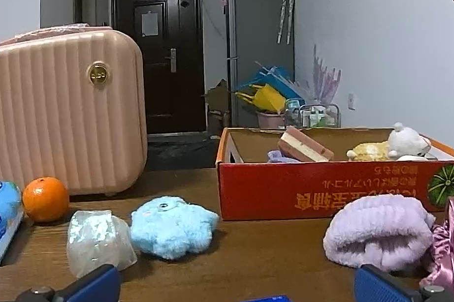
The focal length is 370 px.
Along the camera's viewing axis, the red cardboard box is 42 cm out.
To fit around the blue plush, the fingers should spread 8 cm.
The pink case has a depth from the camera of 44 cm.
In camera coordinates, the blue plush has a depth of 35 cm.
